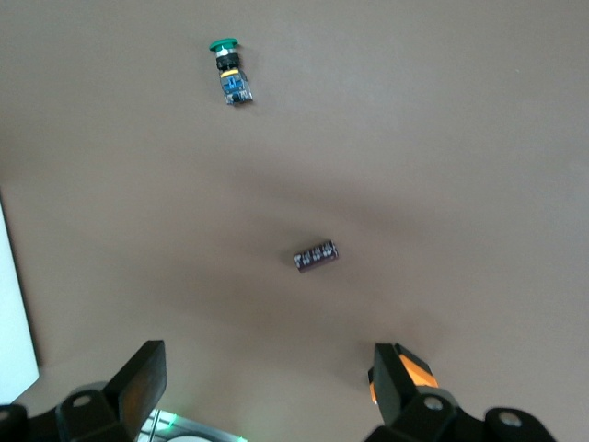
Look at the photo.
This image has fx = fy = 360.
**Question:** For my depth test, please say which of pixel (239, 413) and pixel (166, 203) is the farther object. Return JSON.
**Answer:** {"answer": "pixel (239, 413)"}

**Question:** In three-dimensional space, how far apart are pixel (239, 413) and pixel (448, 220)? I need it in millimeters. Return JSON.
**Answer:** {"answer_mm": 496}

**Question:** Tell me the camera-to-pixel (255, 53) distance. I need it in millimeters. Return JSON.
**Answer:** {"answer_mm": 479}

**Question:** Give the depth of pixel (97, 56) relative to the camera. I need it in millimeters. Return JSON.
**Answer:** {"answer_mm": 493}

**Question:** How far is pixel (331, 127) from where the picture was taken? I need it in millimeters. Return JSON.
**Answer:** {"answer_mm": 498}

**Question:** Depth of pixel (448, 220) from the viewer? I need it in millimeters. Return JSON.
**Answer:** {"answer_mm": 522}

